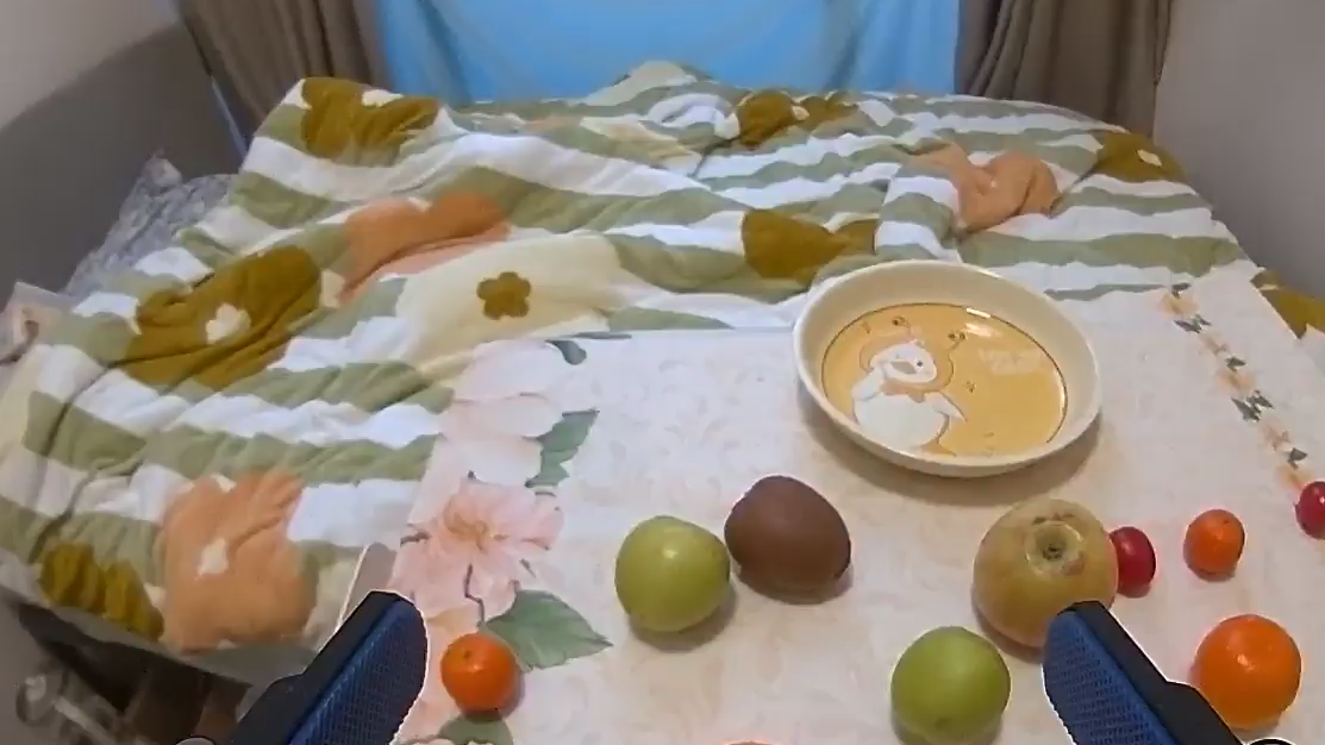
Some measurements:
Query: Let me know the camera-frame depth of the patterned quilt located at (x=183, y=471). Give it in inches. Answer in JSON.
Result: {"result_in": 26.8}
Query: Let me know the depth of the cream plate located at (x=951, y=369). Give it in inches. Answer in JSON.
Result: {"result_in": 18.8}
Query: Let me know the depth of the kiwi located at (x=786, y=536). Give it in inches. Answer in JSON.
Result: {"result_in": 13.7}
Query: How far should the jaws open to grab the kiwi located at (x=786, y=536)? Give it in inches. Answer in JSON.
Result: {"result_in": 2.5}
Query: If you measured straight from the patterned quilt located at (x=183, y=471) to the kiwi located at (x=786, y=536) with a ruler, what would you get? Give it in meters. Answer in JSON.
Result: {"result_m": 0.755}
